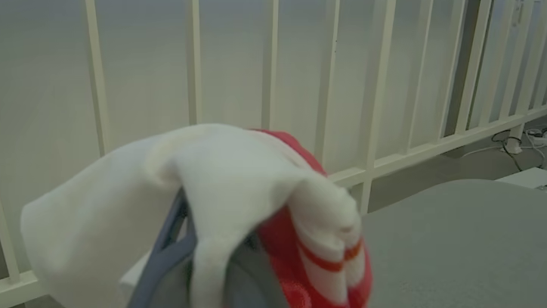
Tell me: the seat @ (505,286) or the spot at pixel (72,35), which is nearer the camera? seat @ (505,286)
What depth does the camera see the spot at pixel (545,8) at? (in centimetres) 173.5
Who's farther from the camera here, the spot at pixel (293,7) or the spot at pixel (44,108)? spot at pixel (293,7)
